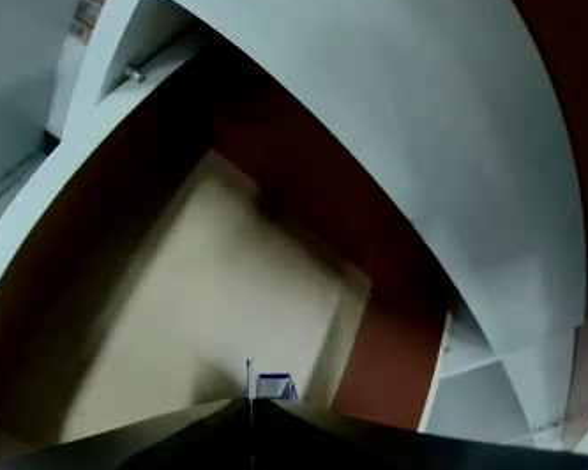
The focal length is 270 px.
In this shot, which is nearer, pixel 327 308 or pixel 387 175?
pixel 387 175

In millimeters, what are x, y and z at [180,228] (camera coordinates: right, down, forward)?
(-90, -6, 202)

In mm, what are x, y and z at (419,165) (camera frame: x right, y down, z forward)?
(51, -29, 106)

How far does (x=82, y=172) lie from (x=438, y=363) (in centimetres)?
28.5

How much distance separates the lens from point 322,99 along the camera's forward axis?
0.095 m

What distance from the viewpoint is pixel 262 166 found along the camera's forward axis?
0.241 metres

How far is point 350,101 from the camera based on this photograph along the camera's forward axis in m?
0.094

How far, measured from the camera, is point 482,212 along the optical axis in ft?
0.374

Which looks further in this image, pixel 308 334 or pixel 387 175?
pixel 308 334

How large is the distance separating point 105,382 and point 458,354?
0.951ft

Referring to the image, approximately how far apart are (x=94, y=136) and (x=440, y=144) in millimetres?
136

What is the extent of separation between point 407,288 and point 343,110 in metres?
0.244

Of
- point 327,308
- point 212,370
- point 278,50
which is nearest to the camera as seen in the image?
point 278,50

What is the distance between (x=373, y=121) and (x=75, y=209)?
13.4cm

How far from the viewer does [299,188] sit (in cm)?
24.4

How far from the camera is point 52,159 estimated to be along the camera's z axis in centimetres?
7.7

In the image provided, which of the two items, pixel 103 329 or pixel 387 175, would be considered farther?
pixel 103 329

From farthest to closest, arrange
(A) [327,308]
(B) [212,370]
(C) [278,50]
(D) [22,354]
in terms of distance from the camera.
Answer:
(A) [327,308]
(B) [212,370]
(D) [22,354]
(C) [278,50]

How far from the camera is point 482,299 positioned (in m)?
0.152

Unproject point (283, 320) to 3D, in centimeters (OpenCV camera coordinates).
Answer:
(-0.9, 8.0, 24.2)

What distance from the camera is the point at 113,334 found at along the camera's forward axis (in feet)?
0.500

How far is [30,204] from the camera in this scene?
0.069m
